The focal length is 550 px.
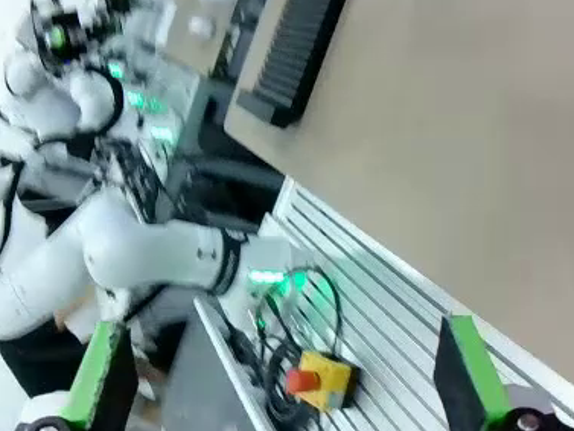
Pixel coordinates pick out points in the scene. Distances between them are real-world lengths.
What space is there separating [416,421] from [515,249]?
351 mm

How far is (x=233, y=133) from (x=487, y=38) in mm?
648

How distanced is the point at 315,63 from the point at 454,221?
1.313 ft

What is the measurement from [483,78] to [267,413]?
0.734 m

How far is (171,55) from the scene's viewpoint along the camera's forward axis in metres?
2.392

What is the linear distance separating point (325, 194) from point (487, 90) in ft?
0.951

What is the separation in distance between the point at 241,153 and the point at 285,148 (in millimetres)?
1359

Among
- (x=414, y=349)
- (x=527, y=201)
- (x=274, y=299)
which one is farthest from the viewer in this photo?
(x=274, y=299)

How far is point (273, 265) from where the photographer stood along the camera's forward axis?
1031mm

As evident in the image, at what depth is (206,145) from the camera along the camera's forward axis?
2.132m

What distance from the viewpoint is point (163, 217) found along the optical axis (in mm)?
2080

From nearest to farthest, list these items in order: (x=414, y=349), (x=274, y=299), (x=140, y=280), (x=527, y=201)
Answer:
1. (x=527, y=201)
2. (x=414, y=349)
3. (x=140, y=280)
4. (x=274, y=299)

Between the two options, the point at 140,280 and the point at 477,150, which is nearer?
the point at 477,150

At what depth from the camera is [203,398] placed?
1.160 metres

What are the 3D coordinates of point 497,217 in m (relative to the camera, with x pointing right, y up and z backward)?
(0.193, -0.003, -0.480)

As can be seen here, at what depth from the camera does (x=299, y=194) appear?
3.626ft

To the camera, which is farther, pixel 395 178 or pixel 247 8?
pixel 247 8

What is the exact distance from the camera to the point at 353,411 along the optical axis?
2.702 feet

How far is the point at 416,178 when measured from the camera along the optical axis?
58.9cm

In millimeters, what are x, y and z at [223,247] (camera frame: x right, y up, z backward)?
(-117, -60, -1004)

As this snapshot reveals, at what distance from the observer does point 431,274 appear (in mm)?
539

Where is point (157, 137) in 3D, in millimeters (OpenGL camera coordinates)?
(-505, 300, -2082)

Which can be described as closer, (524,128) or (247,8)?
(524,128)
